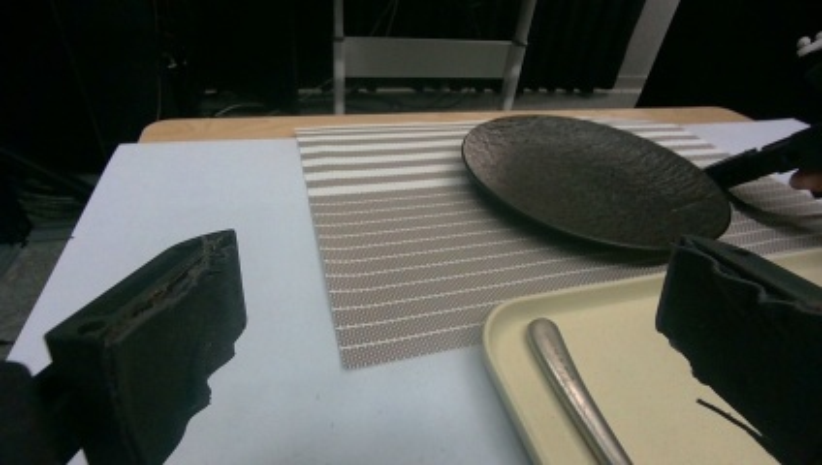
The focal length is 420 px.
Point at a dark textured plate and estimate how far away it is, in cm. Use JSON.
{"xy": [578, 173], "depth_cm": 36.1}
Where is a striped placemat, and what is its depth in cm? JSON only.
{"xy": [433, 256], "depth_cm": 27.0}
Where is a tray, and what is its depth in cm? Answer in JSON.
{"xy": [634, 372], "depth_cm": 21.0}
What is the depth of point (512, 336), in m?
0.22
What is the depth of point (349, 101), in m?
2.08
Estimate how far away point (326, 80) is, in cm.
194.3
